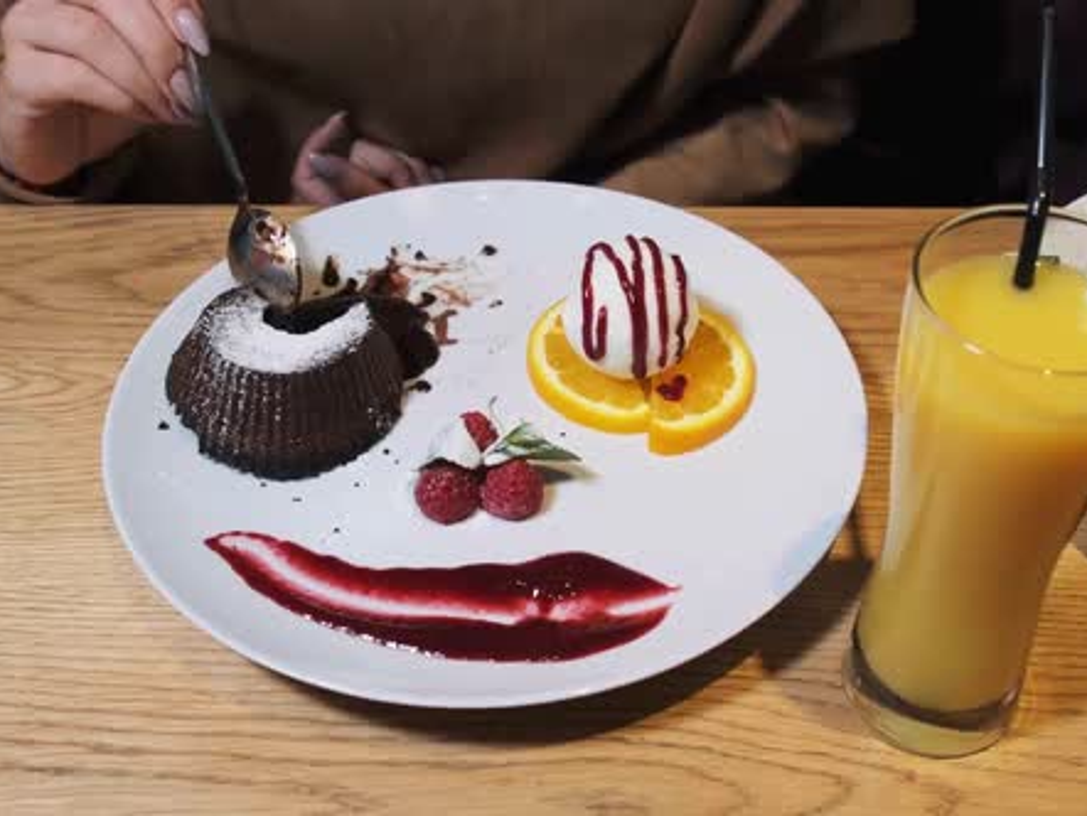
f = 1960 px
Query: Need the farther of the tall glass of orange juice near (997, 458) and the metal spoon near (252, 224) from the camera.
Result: The metal spoon
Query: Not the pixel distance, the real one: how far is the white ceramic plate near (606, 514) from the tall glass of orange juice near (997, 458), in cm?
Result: 17.7 centimetres
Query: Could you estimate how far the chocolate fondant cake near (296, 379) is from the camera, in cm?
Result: 70.9 centimetres
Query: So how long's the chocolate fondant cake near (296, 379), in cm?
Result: 9.7 centimetres
